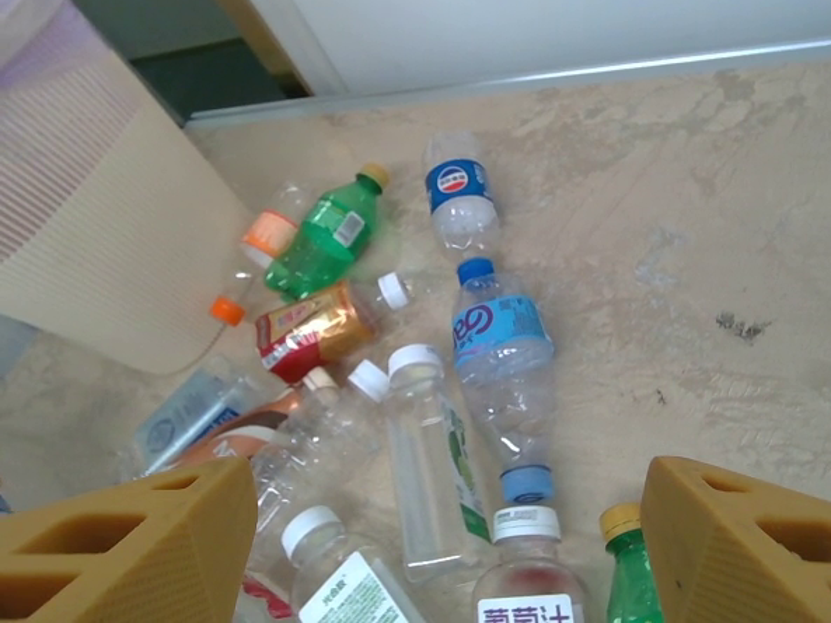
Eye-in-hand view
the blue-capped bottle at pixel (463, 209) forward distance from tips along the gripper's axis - 374 millimetres
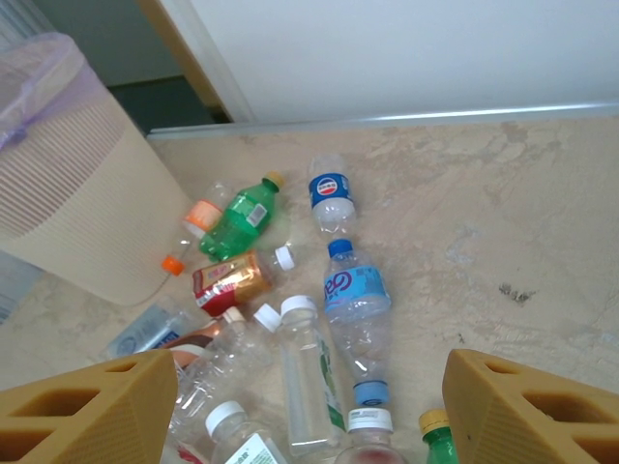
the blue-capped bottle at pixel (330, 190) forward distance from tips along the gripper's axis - 397 millimetres
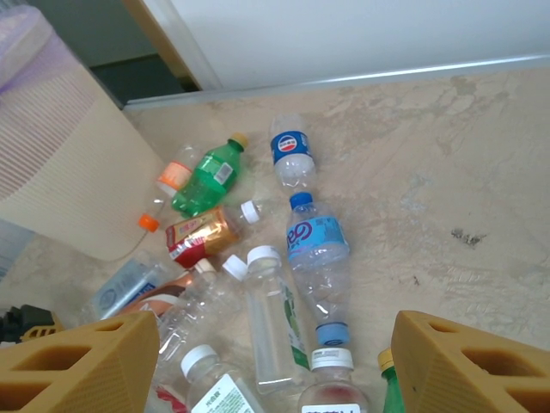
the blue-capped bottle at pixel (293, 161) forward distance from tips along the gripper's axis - 370 millimetres
